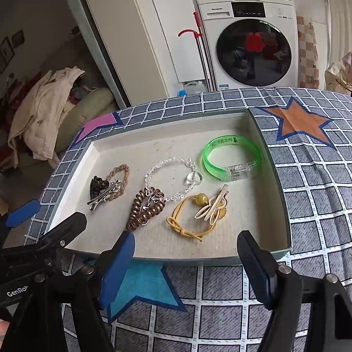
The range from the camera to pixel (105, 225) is 21.3 cm.
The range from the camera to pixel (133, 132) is 29.6 cm.
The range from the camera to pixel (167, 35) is 90.9 cm.
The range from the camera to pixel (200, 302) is 13.0 cm.
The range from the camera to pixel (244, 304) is 11.8 cm.
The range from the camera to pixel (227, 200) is 18.1 cm.
